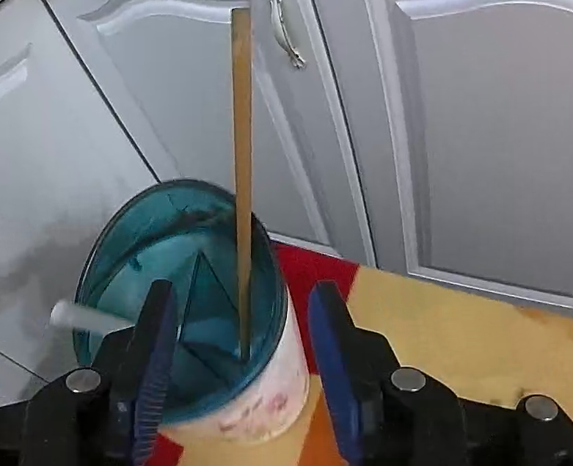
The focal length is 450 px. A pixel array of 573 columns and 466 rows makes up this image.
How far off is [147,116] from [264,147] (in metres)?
0.231

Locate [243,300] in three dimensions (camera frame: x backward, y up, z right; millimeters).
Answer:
(-246, -37, -23)

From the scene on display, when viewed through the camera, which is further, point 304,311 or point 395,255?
point 395,255

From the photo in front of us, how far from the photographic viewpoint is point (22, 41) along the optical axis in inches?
22.29

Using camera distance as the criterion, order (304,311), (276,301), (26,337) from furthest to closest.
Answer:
(26,337), (304,311), (276,301)

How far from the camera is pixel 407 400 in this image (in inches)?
3.24

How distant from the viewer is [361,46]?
0.443 m

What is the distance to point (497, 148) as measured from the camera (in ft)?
1.546

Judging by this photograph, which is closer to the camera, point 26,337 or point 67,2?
point 67,2

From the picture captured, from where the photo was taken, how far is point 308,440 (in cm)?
28.0

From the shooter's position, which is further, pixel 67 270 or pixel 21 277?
pixel 67 270

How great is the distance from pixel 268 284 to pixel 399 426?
0.148 meters

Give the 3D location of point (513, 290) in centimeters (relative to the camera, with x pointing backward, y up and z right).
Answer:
(-68.0, -10.2, 37.7)

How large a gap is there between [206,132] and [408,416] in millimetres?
669

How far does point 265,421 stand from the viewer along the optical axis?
9.53 inches

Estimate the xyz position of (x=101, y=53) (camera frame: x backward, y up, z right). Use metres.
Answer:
(-0.634, 0.283, -0.292)

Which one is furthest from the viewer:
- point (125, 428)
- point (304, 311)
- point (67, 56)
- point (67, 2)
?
point (67, 56)

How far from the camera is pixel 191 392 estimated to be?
0.721 feet

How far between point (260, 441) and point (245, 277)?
0.396 ft

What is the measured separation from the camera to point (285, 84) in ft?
1.759

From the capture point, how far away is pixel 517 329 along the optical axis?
28.1 cm

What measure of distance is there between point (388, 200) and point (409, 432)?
58.6 centimetres

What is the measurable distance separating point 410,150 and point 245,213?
378 millimetres
